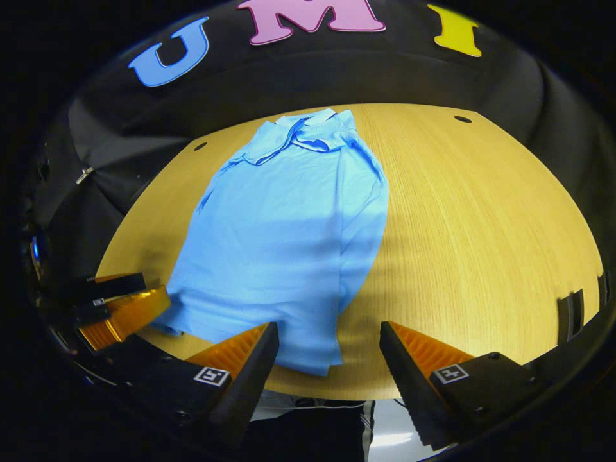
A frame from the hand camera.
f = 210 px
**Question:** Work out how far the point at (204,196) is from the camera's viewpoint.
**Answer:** Approximately 0.339 meters.

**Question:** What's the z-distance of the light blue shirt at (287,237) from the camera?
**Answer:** Approximately 0.246 meters.

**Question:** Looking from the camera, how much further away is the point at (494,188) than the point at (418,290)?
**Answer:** Approximately 0.047 meters.

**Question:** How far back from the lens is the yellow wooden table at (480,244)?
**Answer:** Approximately 0.176 meters.

